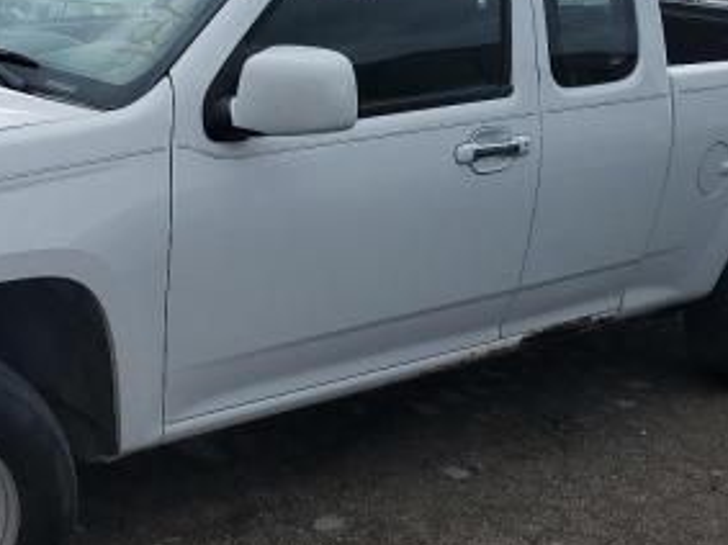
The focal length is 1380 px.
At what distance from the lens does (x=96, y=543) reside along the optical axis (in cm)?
372

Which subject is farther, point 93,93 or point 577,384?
point 577,384

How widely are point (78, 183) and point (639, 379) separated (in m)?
3.06

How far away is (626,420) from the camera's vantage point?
199 inches

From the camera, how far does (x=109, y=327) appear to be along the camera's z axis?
3134 millimetres

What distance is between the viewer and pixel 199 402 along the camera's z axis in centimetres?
343

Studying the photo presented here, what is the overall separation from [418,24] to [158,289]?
117 centimetres

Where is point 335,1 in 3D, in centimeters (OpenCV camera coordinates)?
(-8, -71, 364)

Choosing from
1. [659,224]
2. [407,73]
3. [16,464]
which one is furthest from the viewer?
[659,224]

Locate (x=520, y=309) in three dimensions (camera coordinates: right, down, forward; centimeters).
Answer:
(47, 11, 431)

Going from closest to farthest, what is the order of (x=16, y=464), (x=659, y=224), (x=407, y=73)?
(x=16, y=464)
(x=407, y=73)
(x=659, y=224)

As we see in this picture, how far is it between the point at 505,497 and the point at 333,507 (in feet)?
1.85

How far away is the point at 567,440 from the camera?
480 centimetres

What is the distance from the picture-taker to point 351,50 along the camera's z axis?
367 centimetres

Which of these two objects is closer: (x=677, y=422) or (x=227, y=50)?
(x=227, y=50)

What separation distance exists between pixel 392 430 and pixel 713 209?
1.33 m

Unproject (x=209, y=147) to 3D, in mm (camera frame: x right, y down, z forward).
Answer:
(-367, -297, 3267)

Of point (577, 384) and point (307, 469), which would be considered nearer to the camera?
point (307, 469)

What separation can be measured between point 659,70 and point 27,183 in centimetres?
235

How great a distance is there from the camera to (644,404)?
5231mm

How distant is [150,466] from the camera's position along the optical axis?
422cm

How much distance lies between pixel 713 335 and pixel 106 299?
9.27 ft

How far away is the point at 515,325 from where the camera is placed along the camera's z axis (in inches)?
171
